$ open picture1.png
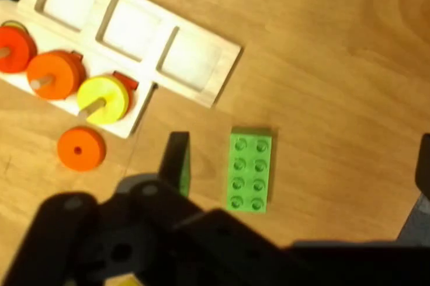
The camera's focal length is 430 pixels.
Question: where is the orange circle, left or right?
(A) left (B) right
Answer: A

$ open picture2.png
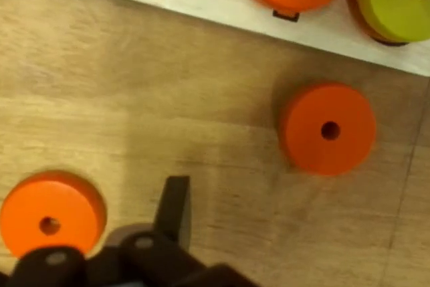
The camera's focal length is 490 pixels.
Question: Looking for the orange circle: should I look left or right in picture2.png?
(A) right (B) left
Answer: A

